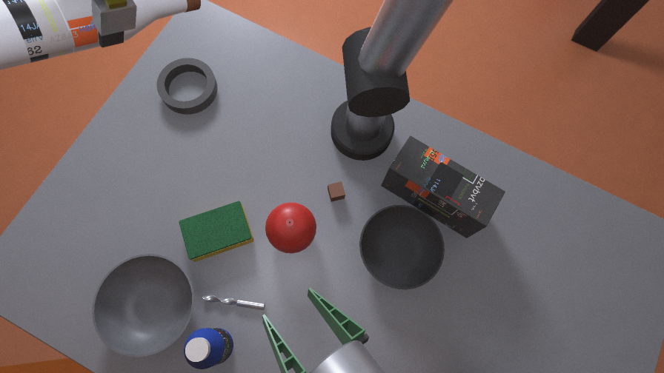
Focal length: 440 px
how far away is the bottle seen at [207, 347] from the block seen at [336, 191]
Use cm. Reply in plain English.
The bottle seen at [207, 347] lies at a distance from the block seen at [336, 191] of about 31.4cm.
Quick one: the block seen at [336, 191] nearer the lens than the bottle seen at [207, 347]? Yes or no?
no
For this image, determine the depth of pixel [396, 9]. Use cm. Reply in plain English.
The distance between the lens and pixel [396, 9] is 47.2cm.
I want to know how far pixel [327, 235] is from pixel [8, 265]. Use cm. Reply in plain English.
In the real scene, pixel [327, 235] and pixel [8, 265] are separated by 51.9cm, point to point.
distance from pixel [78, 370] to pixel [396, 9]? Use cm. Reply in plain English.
The 3D distance between pixel [78, 370] and pixel [396, 9] comes to 117.0cm.
